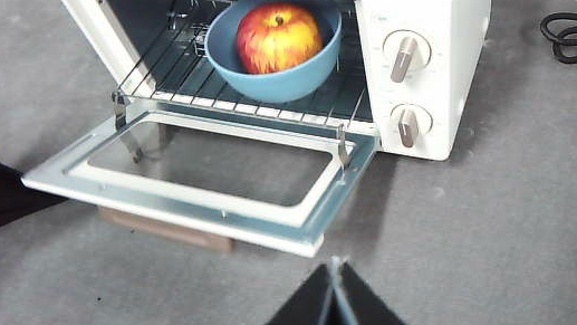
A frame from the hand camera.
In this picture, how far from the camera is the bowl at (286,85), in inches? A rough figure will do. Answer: The camera is 17 inches from the bowl at (286,85).
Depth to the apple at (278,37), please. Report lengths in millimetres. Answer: Depth: 421 millimetres.
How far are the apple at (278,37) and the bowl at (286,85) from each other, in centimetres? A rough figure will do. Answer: My estimate is 4 centimetres.
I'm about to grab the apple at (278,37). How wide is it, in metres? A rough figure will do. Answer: Around 0.07 metres, I'd say.
